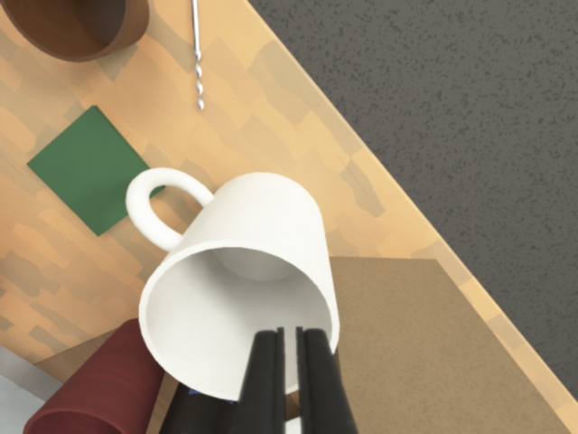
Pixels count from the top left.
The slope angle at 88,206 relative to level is 0 degrees.
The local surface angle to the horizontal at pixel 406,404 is 90 degrees.
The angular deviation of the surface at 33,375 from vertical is 0 degrees.
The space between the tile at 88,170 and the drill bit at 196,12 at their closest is 5.4 cm.
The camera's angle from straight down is 22 degrees.
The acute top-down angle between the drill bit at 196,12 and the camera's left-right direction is 88 degrees.
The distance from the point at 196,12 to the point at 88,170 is 12.7 cm.
